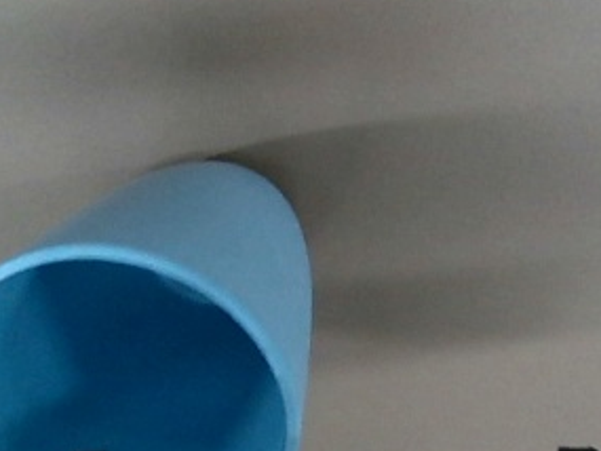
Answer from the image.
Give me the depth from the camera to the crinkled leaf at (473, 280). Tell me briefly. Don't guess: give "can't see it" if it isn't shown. can't see it
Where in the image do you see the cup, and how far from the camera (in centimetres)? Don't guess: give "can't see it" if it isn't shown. (133, 384), 24.8 cm
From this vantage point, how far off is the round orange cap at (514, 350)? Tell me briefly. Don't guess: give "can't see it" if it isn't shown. can't see it
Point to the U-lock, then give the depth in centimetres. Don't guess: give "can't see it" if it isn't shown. can't see it
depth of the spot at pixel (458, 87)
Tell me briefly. It's 24.1 cm away.
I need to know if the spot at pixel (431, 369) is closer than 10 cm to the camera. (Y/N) N.
